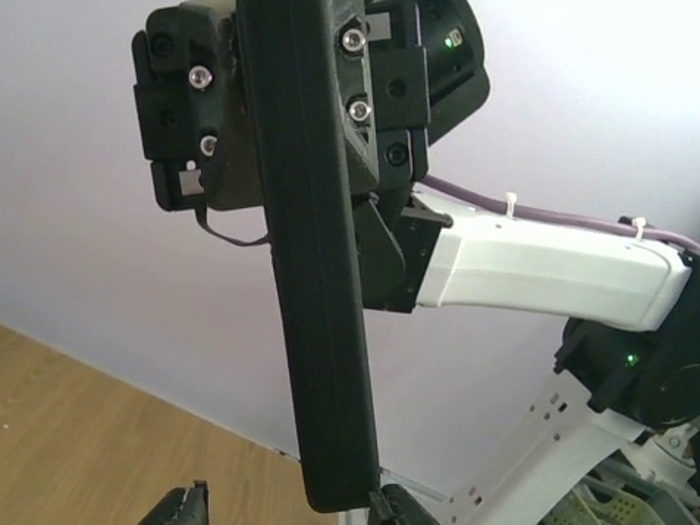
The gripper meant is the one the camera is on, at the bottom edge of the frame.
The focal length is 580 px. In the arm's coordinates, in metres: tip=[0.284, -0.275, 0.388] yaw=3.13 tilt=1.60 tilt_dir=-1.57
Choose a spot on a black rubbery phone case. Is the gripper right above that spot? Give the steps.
Black rubbery phone case: pixel (288, 37)
Going straight down, the gripper lands at: (285, 520)
Gap right in the picture: about -0.031 m
Gap up in the picture: about 0.014 m
Picture right, in the arm's axes = (cos(yaw), sin(yaw)) = (cos(3.13), sin(3.13)) = (-1.000, 0.012)
Picture up, in the arm's axes = (-sin(yaw), cos(yaw)) = (-0.012, -1.000)
Move = gap right * picture right + gap up * picture up = -0.031 * (-1.000, 0.012) + 0.014 * (-0.012, -1.000) = (0.031, -0.014) m
Target = tip + move = (0.284, -0.275) + (0.031, -0.014) = (0.315, -0.289) m
Distance to move = sqrt(0.031^2 + (-0.014)^2) = 0.034 m
Lined up (within 0.02 m)? 0.034 >= 0.02, so no
